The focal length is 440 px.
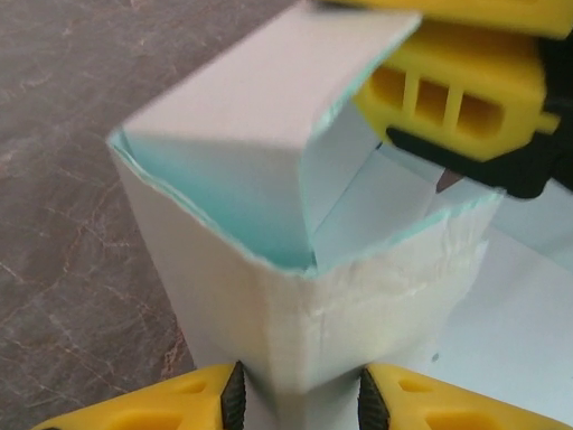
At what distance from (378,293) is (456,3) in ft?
0.19

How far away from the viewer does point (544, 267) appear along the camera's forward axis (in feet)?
0.71

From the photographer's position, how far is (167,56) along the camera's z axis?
24.7cm

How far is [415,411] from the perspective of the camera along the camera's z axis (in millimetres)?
68

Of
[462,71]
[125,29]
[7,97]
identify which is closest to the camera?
[462,71]

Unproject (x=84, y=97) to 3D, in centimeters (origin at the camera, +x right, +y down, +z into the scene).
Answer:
(-9.7, -5.6, 21.4)

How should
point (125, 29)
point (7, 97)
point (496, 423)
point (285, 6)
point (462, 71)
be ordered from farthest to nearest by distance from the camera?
point (285, 6)
point (125, 29)
point (7, 97)
point (462, 71)
point (496, 423)

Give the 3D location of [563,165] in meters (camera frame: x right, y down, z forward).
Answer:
(0.057, -0.010, 0.088)

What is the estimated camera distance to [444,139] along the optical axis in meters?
0.10

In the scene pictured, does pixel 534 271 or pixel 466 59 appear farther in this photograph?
pixel 534 271

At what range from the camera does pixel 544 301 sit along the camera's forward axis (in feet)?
0.67

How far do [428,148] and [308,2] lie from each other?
0.150 ft

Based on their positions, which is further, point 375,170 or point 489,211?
point 375,170

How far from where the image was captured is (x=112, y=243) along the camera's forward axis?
172mm

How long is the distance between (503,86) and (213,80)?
0.189 feet

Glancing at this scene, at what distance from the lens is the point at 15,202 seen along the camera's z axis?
17.3cm

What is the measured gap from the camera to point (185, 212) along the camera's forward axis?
0.07m

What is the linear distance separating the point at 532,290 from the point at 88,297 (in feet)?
0.64

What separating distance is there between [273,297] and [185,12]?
0.26 metres

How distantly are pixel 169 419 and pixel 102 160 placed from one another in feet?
0.49

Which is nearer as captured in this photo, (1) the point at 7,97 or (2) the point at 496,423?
(2) the point at 496,423

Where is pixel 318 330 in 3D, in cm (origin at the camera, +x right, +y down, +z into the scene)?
(0.6, 2.0, 7.6)

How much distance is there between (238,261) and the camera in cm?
7.0
